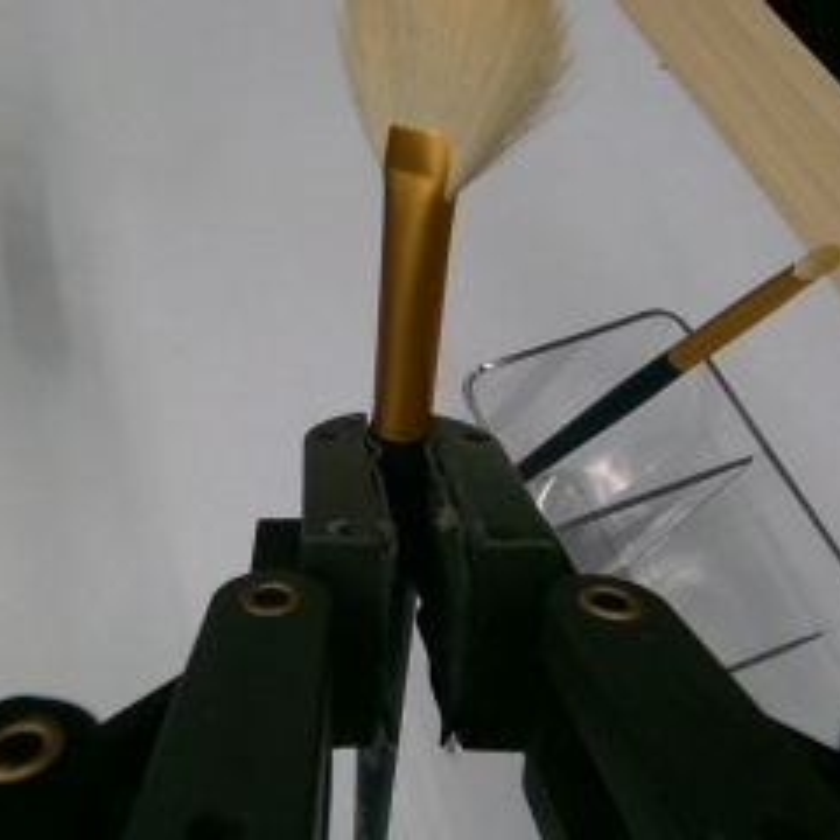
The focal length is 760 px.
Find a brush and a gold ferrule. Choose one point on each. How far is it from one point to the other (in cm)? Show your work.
Brush: at (796, 278), depth ≈ 16.4 cm
Gold ferrule: at (418, 208), depth ≈ 8.4 cm
Gap in the image plane ≈ 9.3 cm
Depth gap = 16.4 - 8.4 = 8.0 cm
Total distance = sqrt(gap in the image plane^2 + depth gap^2) = sqrt(9.3^2 + 8.0^2) = 12.3 cm
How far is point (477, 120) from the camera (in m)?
0.084
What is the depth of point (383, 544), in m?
0.075
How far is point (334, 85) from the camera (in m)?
0.381
